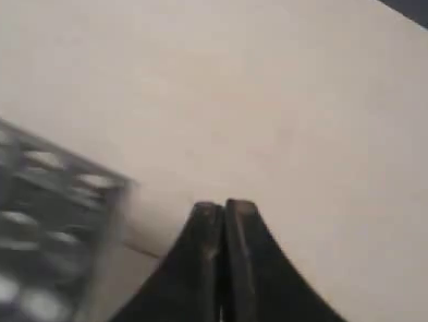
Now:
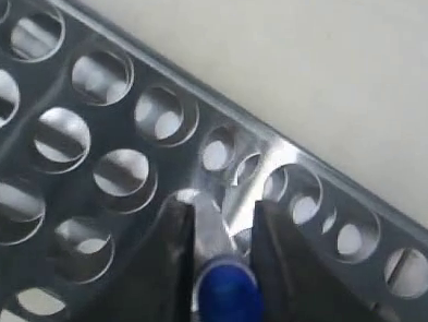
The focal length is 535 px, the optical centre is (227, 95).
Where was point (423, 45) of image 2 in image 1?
[93, 54]
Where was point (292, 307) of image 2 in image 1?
on the gripper
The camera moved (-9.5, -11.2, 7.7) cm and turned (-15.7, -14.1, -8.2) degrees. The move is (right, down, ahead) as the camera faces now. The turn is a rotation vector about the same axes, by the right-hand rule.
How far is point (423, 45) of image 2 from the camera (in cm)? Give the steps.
Match in image 1: (93, 54)
Lens distortion: small
Without the rotation = (93, 54) rotated by (15.7, 14.1, 8.2) degrees = (242, -108)
Shift in x = 242 - 423 = -181 px
Pixels from centre = 242 - 227 = 15 px
Depth = (focal length × move right - pixels from centre × move ahead) / shift = (535 × (-9.5) - 15 × 7.7) / (-181) = (-5082.5 - 115.5) / (-181) = -5198 / (-181) = 28.7 cm
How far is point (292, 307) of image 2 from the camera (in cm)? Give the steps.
Match in image 1: it moves with the camera, so can't triangulate
Estimated depth ≈ 7.6 cm
